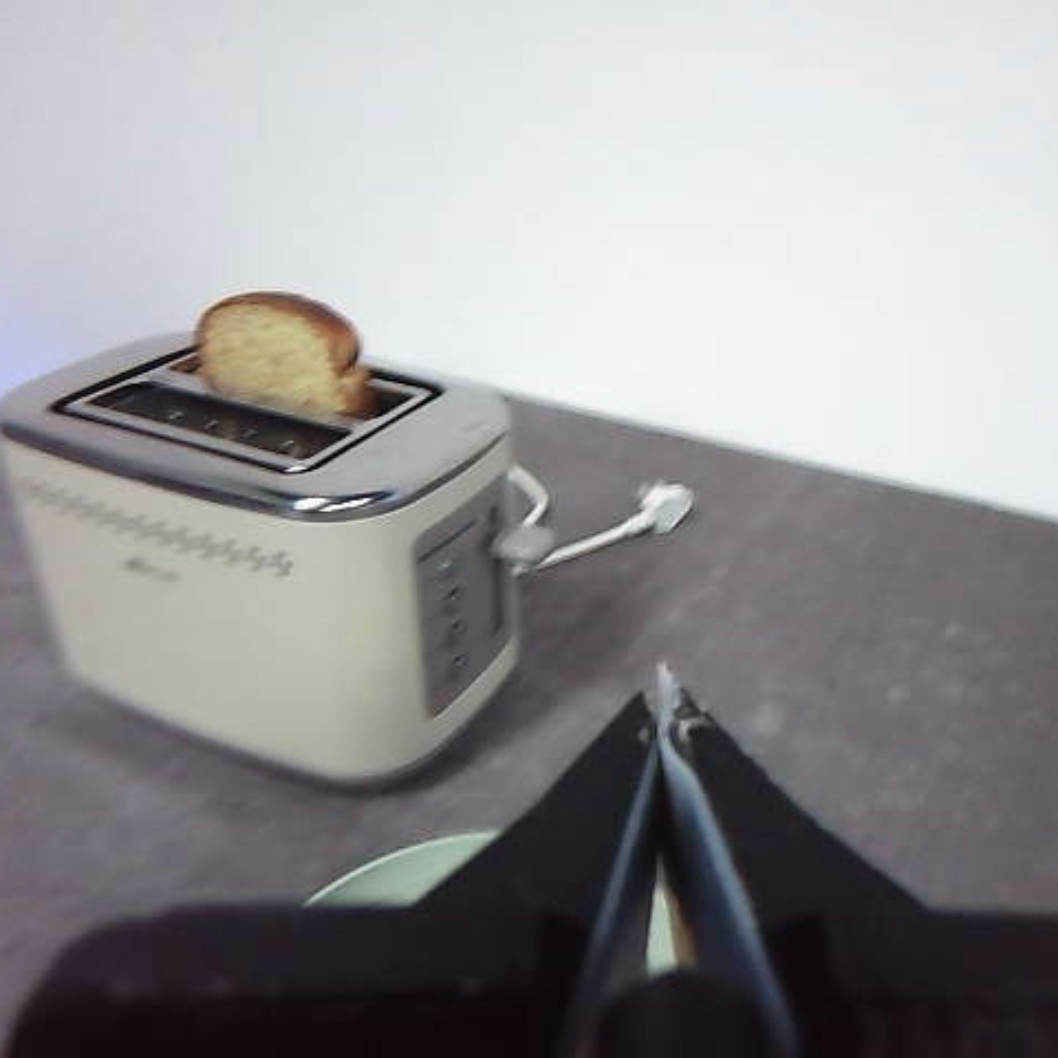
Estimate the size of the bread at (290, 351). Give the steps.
Actual size ~ 9.2 cm
Opposite edges: (196, 333), (356, 364)
Apparent size = sqrt((356 - 196)**2 + (364 - 333)**2) = 163 px
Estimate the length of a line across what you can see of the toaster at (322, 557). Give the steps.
Actual size ~ 18.3 cm
Opposite edges: (282, 766), (350, 418)
Apparent size = sqrt((350 - 282)**2 + (766 - 418)**2) = 355 px
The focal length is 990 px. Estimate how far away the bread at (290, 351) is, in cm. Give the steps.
Depth = focal length * actual size / apparent size = 990 * 9.2 / 163 = 55.9 cm
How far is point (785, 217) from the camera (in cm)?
79.0
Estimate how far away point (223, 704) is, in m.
0.509
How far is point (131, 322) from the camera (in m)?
1.163
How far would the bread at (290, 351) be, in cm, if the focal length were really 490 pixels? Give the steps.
Depth = focal length * actual size / apparent size = 490 * 9.2 / 163 = 27.7 cm
